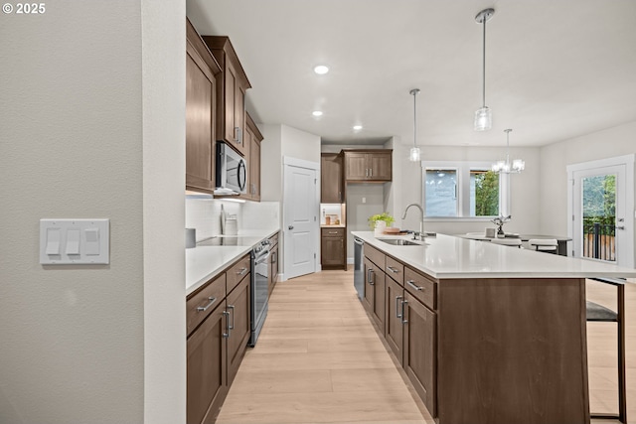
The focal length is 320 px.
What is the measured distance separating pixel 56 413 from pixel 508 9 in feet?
10.7

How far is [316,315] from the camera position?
3561mm

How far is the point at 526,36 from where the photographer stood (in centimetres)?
268

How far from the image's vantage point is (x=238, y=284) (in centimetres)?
221

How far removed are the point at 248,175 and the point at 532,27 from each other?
333cm

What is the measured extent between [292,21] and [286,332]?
2717mm

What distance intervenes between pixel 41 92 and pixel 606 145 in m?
7.71

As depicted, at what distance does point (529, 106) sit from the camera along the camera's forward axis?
176 inches

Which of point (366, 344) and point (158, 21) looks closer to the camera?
point (158, 21)

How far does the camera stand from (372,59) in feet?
10.2

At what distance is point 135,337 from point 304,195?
16.6 ft

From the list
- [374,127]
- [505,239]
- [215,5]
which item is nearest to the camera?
[215,5]

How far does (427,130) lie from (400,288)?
4458 millimetres

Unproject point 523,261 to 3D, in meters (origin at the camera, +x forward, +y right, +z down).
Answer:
(1.89, 1.22, 0.30)

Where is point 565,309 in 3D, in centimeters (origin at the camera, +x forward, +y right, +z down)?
(159, 124, 49)

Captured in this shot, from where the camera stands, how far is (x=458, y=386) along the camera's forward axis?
62.4 inches

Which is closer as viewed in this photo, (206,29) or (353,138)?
(206,29)

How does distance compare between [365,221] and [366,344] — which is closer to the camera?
[366,344]

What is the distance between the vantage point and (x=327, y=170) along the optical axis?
6598 mm

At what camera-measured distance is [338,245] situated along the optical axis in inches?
253

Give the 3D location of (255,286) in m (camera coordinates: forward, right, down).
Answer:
(2.74, -0.54, 0.64)

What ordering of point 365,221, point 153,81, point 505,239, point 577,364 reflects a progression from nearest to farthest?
point 153,81, point 577,364, point 505,239, point 365,221

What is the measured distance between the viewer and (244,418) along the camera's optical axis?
179 centimetres
